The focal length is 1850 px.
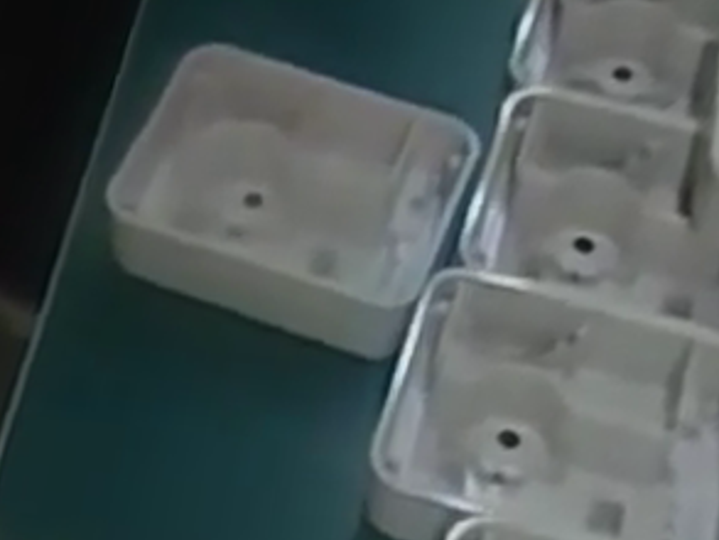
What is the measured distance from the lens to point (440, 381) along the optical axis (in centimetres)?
67.8

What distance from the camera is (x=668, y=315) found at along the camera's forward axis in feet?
2.262

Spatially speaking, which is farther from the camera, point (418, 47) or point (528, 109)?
point (418, 47)

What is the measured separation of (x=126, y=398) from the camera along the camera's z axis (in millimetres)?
737

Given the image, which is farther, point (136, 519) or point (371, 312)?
point (136, 519)

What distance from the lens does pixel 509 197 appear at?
735 mm

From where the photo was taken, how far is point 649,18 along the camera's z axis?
0.756 meters

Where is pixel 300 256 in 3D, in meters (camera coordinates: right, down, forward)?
(-0.023, -0.005, 0.714)

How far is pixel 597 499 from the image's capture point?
666 millimetres

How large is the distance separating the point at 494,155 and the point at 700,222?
8.8 centimetres

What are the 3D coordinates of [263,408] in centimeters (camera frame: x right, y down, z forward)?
(-3.8, 5.4, 72.7)

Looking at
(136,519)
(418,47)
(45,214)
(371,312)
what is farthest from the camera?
(45,214)

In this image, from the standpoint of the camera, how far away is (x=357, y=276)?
2.290ft

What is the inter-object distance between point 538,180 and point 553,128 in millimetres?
21

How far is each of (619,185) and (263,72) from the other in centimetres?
14.5

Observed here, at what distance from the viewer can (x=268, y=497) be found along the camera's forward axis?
2.443 feet

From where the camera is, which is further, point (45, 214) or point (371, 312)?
point (45, 214)

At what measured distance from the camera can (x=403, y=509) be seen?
2.106ft

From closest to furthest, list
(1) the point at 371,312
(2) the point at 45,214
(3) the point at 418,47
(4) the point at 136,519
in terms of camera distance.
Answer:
(1) the point at 371,312, (4) the point at 136,519, (3) the point at 418,47, (2) the point at 45,214

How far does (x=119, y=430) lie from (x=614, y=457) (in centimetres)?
20.2

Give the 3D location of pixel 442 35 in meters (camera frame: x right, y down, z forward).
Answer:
(0.039, -0.111, 0.872)

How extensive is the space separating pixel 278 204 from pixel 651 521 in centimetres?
19.2

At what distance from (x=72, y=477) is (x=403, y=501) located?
0.578 ft
